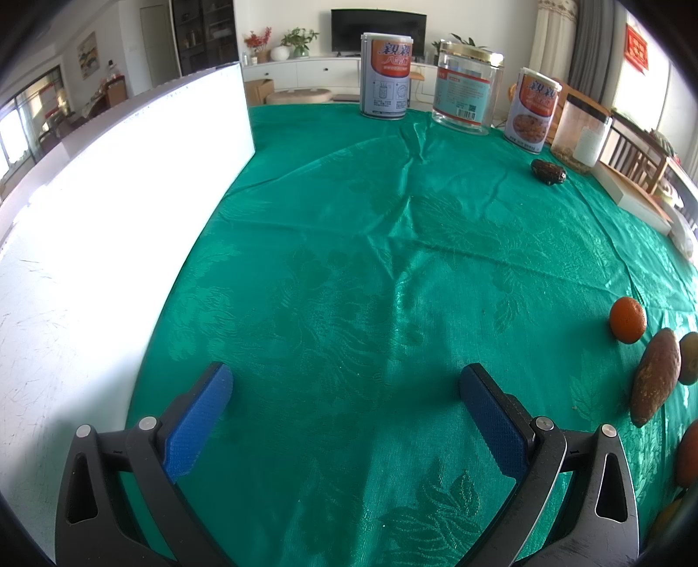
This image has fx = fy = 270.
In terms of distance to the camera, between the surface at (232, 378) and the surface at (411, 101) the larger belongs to the surface at (411, 101).
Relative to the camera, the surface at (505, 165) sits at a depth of twenty-four centimetres.
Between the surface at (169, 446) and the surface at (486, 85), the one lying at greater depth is the surface at (486, 85).
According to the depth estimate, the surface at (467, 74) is twenty-three centimetres from the camera.
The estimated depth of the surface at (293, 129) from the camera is twenty-seven centimetres.
